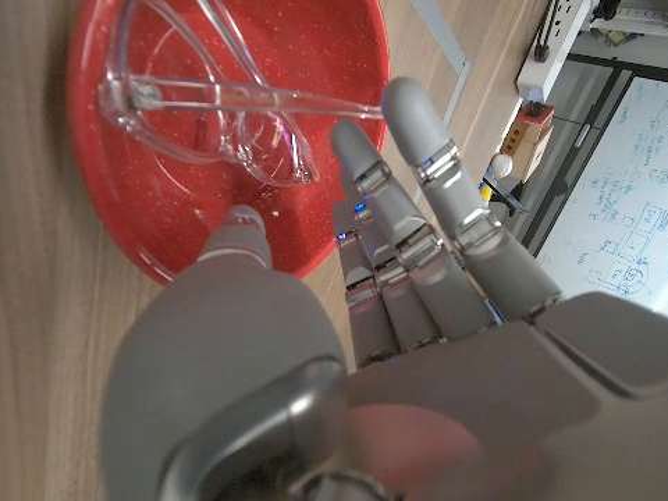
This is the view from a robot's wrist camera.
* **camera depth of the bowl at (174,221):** 16.5 centimeters
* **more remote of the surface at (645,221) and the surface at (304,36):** The surface at (645,221)
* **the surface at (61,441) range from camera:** 19.1 centimeters
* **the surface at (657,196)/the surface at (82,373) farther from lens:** The surface at (657,196)
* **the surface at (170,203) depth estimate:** 16.7 centimeters
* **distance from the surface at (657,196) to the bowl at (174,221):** 218.9 centimeters
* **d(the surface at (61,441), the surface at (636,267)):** 222.4 centimeters
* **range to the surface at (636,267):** 152.6 centimeters
